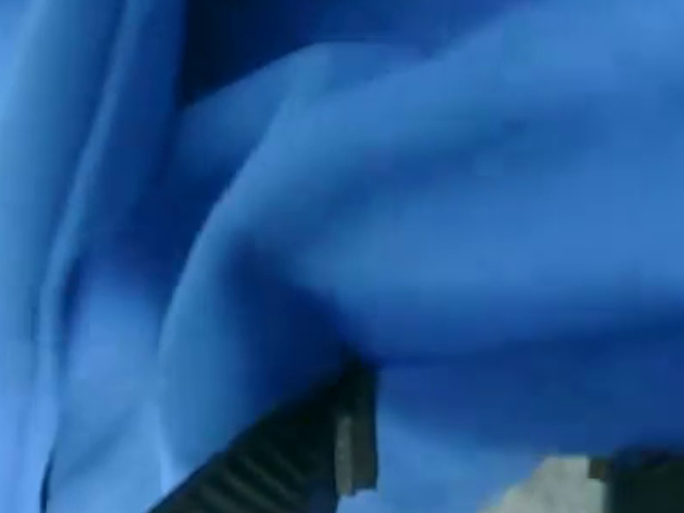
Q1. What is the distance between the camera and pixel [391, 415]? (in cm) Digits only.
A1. 13.0

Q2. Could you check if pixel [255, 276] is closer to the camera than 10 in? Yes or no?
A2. yes

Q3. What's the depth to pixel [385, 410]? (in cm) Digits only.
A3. 13.0

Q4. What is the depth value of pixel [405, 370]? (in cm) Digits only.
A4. 12.9

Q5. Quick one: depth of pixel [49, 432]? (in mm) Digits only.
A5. 148

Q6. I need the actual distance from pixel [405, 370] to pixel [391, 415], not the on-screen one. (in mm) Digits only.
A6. 8

